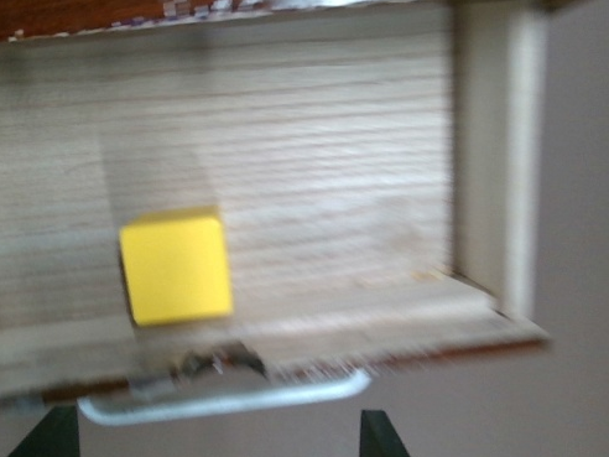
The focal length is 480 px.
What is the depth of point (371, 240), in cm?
28.8
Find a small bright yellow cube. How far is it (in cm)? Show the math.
Position in the image: (173, 254)
Opposite edges: (125, 272), (227, 258)
Size in pixels = sqrt((227 - 125)^2 + (272 - 258)^2) = 103 px
True size: about 5.0 cm
Depth = focal length * true size / size in pixels = 480 * 5.0 / 103 = 23.3 cm
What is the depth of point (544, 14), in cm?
22.1
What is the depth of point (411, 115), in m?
0.273
